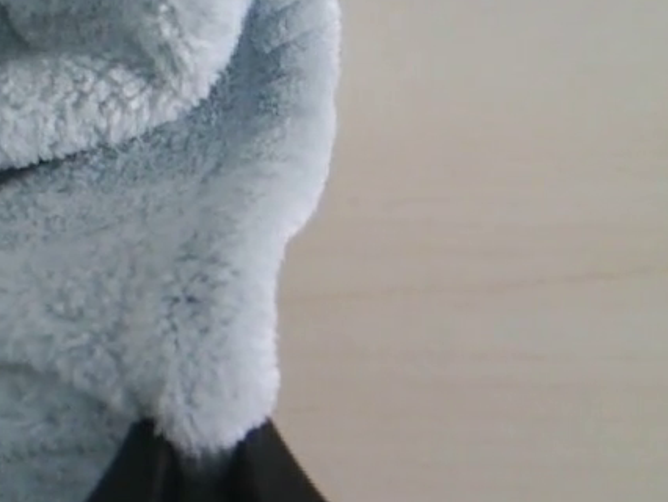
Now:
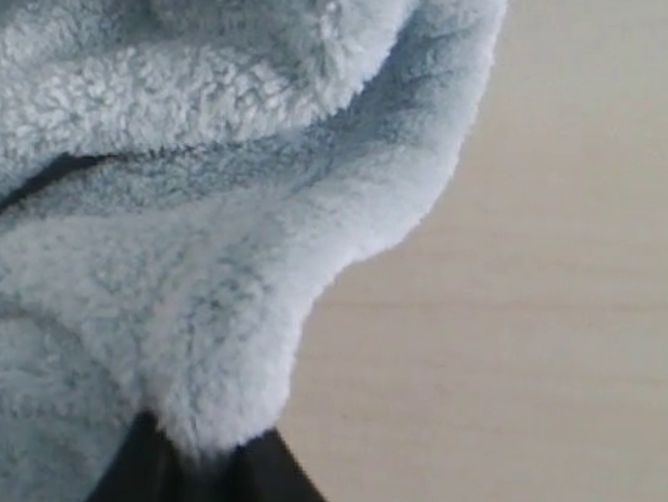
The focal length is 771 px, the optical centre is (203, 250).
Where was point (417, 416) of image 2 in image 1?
[314, 409]
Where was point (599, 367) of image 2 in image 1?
[479, 348]
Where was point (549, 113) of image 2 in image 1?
[409, 107]
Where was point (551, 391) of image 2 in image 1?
[436, 375]
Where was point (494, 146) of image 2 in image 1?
[361, 143]
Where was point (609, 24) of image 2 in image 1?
[456, 17]
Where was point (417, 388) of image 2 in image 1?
[312, 382]
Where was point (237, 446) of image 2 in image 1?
moved
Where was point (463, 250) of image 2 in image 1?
[341, 245]
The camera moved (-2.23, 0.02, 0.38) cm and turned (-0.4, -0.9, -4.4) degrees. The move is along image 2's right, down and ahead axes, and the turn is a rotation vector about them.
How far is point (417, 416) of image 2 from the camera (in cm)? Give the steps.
Match in image 1: (314, 409)
Lens distortion: small
Without the rotation = (314, 409) rotated by (0.4, 0.9, 4.4) degrees = (314, 412)
Shift in x = 314 - 417 = -103 px
Pixels from centre = 314 - 203 = 111 px
Depth = (focal length * move right - pixels from centre * move ahead) / shift = (771 * (-2.23) - 111 * 0.38) / (-103) = (-1719.33 - 42.18) / (-103) = -1761.51 / (-103) = 17.1 cm
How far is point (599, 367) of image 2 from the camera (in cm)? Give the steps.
Match in image 1: (479, 348)
Lens distortion: small
Without the rotation = (479, 348) rotated by (0.4, 0.9, 4.4) degrees = (484, 365)
Shift in x = 484 - 599 = -115 px
Pixels from centre = 484 - 203 = 281 px
Depth = (focal length * move right - pixels from centre * move ahead) / shift = (771 * (-2.23) - 281 * 0.38) / (-115) = (-1719.33 - 106.78) / (-115) = -1826.11 / (-115) = 15.9 cm
